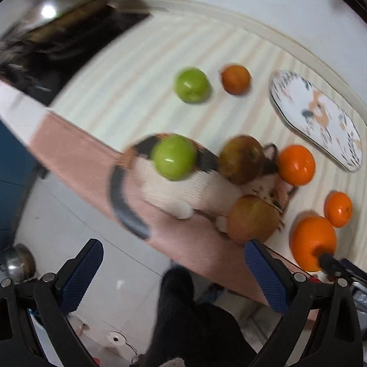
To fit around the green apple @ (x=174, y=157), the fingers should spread 5 centimeters.
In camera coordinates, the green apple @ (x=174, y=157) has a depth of 17 centimeters.
